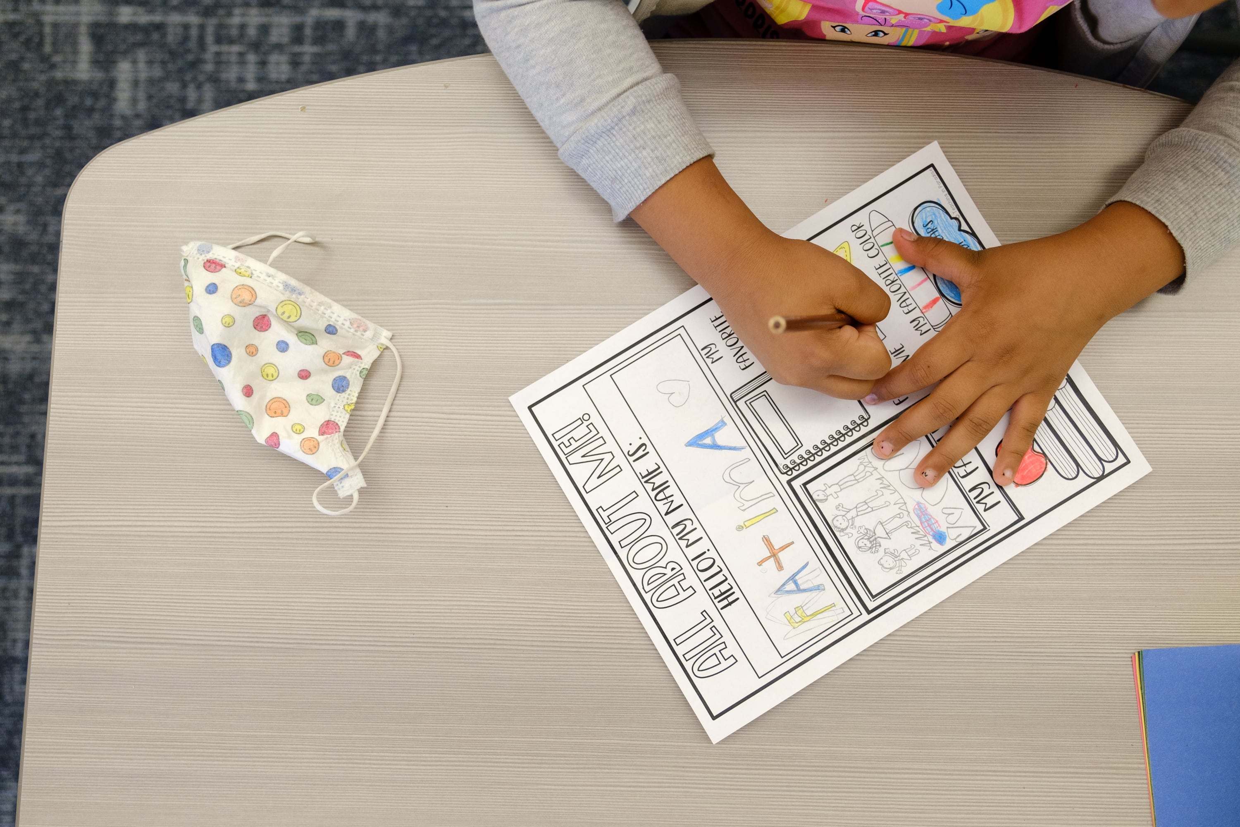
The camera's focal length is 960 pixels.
Question: Give me the width of the worksheet at (800, 471), please.
Answer: 21.5 centimetres.

Question: Longest visible extent of the mask ear loop at (367, 443)?
Answer: 9.8 centimetres.

Question: How far is the mask ear loop at (367, 443) from me, looking through this camera?
Answer: 52.6 centimetres.

